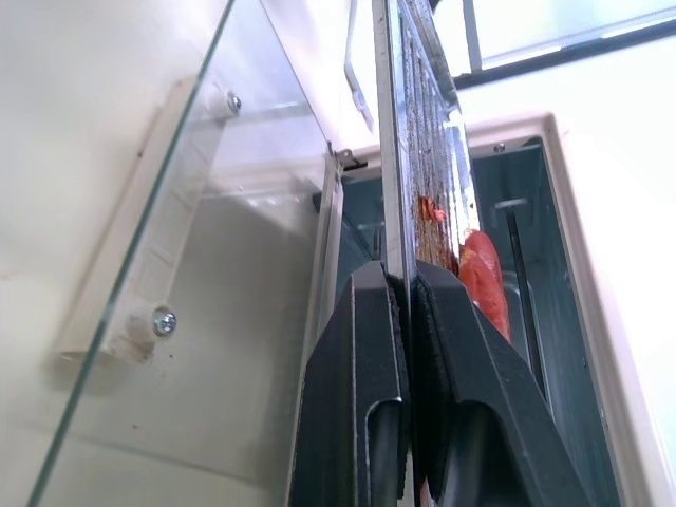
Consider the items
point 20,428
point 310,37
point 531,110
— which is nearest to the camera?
point 20,428

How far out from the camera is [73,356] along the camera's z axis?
15.3 cm

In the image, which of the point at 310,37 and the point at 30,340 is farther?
the point at 310,37

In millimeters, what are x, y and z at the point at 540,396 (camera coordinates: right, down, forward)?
(30, 21, 60)

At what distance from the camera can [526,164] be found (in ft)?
0.866

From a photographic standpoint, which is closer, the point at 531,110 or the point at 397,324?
the point at 397,324

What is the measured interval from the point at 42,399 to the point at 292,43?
1.151 feet

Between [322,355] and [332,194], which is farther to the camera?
[332,194]

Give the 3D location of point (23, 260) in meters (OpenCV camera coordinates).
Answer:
(-0.106, 0.002, 0.141)

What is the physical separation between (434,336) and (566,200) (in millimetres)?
193

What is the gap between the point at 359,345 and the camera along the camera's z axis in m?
0.064

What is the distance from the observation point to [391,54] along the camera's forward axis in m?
0.098

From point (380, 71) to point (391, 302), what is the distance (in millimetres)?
55

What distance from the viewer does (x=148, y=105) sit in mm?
208

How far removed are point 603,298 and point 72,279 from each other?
224 mm

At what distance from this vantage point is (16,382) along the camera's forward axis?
133 mm

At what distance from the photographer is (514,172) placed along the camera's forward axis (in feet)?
0.896

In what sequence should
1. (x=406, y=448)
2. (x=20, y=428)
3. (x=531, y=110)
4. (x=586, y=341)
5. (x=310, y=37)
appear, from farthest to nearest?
(x=310, y=37), (x=531, y=110), (x=586, y=341), (x=20, y=428), (x=406, y=448)

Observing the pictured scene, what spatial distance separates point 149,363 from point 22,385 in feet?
0.168

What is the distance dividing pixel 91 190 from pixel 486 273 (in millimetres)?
159

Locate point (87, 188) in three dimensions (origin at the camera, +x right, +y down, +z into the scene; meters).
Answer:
(-0.100, -0.026, 0.168)

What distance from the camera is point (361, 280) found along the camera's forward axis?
8.0 centimetres

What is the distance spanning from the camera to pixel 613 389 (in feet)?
0.560
